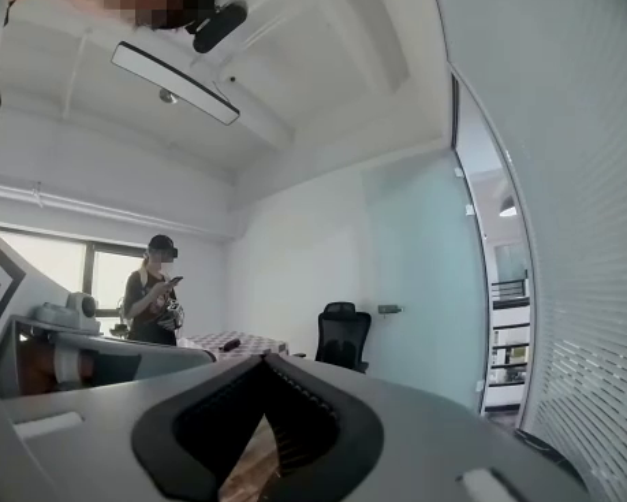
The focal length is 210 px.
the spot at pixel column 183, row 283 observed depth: 8.3 ft
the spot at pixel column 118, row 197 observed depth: 5.7 ft
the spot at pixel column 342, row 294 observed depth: 6.8 ft
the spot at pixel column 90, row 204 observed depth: 4.3 ft
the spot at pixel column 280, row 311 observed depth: 7.9 ft
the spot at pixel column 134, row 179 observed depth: 6.4 ft
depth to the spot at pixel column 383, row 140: 7.1 ft
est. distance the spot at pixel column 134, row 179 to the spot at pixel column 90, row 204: 2.6 ft
